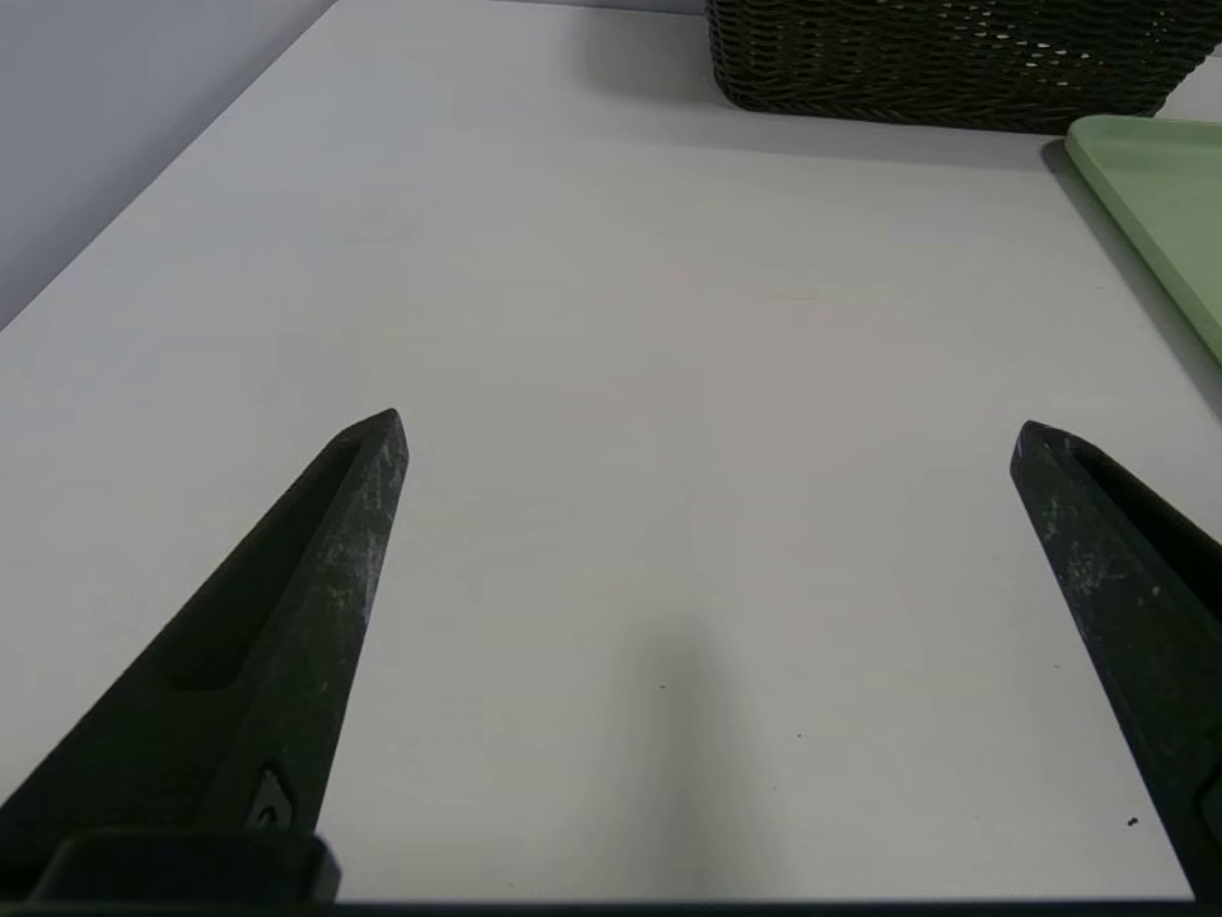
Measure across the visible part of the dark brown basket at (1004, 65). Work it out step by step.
Real size ~ 23.9 cm
Opposite edges: (714, 66), (1194, 66)
Size in pixels = 1194 - 714 = 480 px
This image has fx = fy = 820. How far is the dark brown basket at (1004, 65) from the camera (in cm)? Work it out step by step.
Depth = focal length * real size / size in pixels = 820 * 23.9 / 480 = 40.8 cm
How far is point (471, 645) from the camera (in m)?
0.201
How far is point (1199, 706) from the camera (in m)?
0.081
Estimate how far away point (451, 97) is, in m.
0.435
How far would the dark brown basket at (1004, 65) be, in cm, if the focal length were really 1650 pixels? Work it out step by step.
Depth = focal length * real size / size in pixels = 1650 * 23.9 / 480 = 82.2 cm
